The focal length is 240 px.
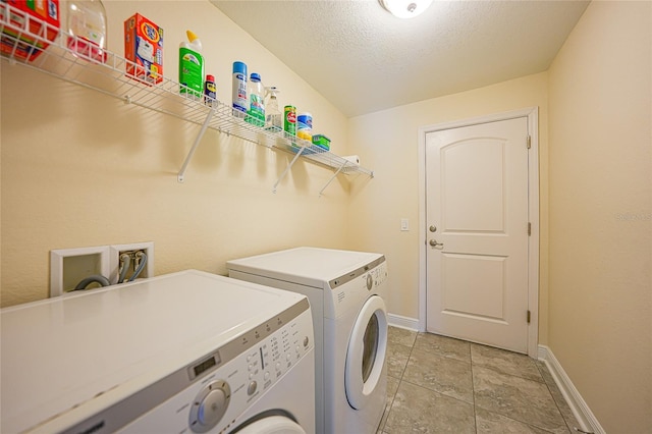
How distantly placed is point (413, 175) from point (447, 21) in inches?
49.3

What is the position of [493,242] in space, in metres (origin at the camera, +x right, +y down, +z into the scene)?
(1.48, 0.23, 2.08)

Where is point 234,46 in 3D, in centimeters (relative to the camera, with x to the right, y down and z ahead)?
(-55, -102, 141)

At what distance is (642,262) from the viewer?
3.13ft

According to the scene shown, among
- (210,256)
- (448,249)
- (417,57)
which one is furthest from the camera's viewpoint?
(448,249)

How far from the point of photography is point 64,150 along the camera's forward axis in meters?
0.81

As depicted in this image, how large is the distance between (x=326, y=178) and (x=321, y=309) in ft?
5.05

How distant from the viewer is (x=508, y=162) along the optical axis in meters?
2.02

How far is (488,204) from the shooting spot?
82.1 inches

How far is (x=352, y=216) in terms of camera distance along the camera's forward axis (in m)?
2.71

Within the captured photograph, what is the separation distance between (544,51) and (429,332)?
247 centimetres

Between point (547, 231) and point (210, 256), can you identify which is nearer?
point (210, 256)

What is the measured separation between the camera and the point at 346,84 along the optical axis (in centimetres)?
205

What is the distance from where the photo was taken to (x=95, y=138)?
87 cm

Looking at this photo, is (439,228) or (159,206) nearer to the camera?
(159,206)

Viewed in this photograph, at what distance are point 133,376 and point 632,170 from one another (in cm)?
181

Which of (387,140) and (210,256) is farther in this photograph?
(387,140)

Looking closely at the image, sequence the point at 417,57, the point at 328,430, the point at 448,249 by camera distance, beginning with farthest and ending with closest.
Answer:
the point at 448,249 → the point at 417,57 → the point at 328,430

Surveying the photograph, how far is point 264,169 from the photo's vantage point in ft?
5.18

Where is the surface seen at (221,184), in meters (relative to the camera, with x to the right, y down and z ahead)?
(-0.58, -0.18, 1.31)

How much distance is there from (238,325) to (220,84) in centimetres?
129

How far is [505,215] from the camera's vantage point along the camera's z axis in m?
2.03

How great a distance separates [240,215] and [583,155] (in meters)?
2.05
